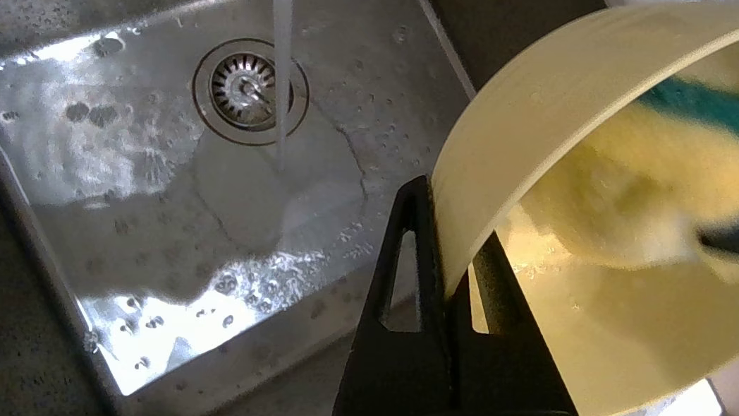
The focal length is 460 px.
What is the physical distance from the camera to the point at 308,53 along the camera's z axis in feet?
1.684

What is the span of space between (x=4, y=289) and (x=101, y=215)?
0.351 ft

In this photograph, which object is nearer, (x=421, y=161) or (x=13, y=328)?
(x=13, y=328)

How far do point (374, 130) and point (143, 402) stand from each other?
35.1 cm

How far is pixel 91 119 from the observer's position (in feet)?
1.488

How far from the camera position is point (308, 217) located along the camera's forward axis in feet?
1.593

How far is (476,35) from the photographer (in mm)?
507

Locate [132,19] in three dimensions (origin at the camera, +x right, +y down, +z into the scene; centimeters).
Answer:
(-24.0, -19.1, 47.3)

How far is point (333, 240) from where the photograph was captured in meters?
0.487

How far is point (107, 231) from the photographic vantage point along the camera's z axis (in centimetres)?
44.1

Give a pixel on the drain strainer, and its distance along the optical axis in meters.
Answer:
(249, 89), 0.494 meters

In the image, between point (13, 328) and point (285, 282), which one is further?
point (285, 282)

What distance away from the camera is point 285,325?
0.460 meters

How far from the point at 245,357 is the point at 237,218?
0.136 m

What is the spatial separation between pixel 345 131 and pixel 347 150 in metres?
0.021

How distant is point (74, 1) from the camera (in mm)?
429

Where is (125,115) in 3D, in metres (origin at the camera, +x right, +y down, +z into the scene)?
(-0.241, -0.091, 0.462)
